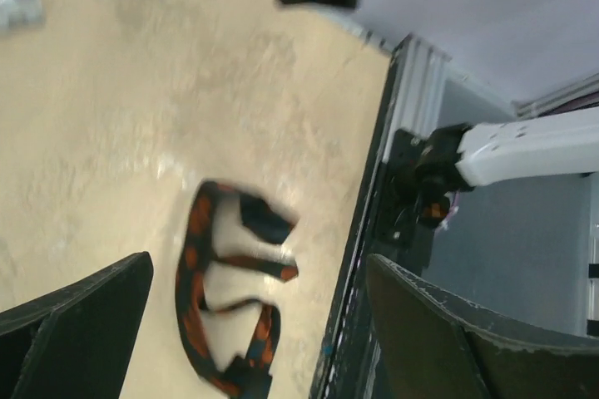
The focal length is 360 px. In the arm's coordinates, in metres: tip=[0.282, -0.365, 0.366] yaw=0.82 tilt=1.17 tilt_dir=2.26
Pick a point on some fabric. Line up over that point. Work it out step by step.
Fabric: at (242, 381)
Going straight down, the gripper lands at: (192, 296)
Error right in the picture ≈ 0.069 m
Error up in the picture ≈ -0.100 m
Picture right, in the arm's axes = (cos(yaw), sin(yaw)) = (cos(0.82), sin(0.82)) = (0.682, 0.731)
Picture up, in the arm's axes = (-sin(yaw), cos(yaw)) = (-0.731, 0.682)
Move = error right × picture right + error up × picture up = 0.069 × (0.682, 0.731) + (-0.100) × (-0.731, 0.682) = (0.120, -0.018) m
Target = tip + move = (0.282, -0.365) + (0.120, -0.018) = (0.402, -0.383) m
Distance to move = √(0.120² + (-0.018)²) = 0.121 m
Lined up before moving (within 0.02 m)? 0.121 ≥ 0.02, so no
